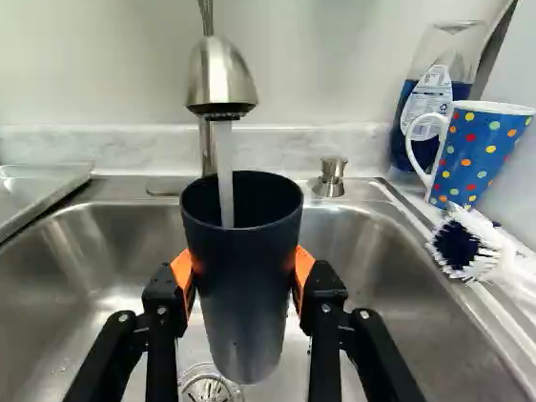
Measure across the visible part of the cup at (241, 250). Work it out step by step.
Real span ≈ 17.3 cm
Edges: (241, 171), (241, 383)
Span in the image = 383 − 171 = 212 px
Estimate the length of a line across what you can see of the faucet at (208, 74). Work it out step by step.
Real span ≈ 4.0 cm
Edges: (188, 79), (246, 65)
Span in the image = √((246 − 188)² + (79 − 65)²) = 60 px
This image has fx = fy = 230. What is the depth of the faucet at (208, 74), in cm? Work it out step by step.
Distance from the camera = focal length × real span ÷ span in the image = 230 × 4.0 ÷ 60 = 15.3 cm
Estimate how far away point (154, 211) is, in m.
0.385
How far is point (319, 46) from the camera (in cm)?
37.7
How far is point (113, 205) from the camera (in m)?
0.386
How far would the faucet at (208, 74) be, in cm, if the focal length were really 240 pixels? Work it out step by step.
Distance from the camera = focal length × real span ÷ span in the image = 240 × 4.0 ÷ 60 = 16.0 cm
